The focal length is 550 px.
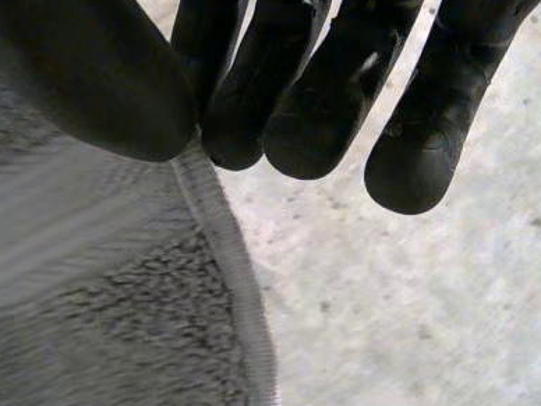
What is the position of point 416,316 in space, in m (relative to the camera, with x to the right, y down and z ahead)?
(0.150, 0.118, 0.579)

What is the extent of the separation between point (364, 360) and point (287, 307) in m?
0.093

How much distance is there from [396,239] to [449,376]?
0.148m

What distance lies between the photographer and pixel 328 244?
592mm

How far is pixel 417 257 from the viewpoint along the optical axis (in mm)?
597

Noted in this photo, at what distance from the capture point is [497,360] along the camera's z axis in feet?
1.885

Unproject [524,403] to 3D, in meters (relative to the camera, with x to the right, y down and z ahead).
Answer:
(0.256, 0.203, 0.565)

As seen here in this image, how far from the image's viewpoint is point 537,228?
2.033 feet

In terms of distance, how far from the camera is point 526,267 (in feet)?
1.988

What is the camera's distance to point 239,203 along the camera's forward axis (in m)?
0.598

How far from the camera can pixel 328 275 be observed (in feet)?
1.912

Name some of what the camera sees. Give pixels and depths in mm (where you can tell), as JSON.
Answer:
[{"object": "floor", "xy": [488, 345], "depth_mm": 578}, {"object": "towel", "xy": [2, 345]}]

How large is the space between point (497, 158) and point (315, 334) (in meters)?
0.288

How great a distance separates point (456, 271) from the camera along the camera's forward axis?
59.7 cm

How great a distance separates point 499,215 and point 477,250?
0.049 m
